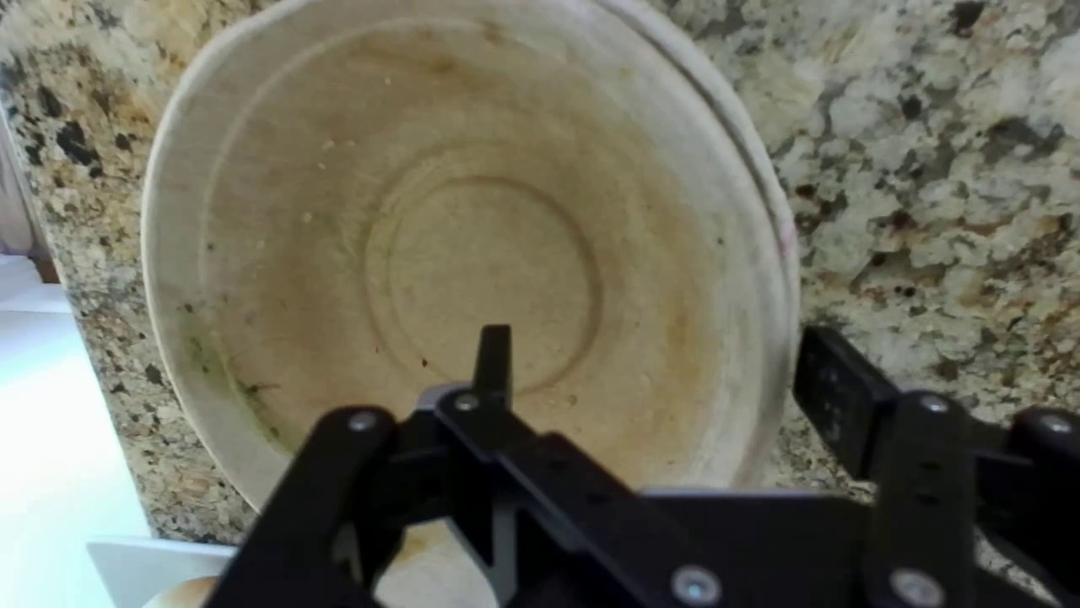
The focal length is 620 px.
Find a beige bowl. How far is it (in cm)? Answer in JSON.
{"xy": [448, 165], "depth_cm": 22.9}
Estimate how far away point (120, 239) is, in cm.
29.4
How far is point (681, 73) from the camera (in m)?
0.157
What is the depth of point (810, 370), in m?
0.156
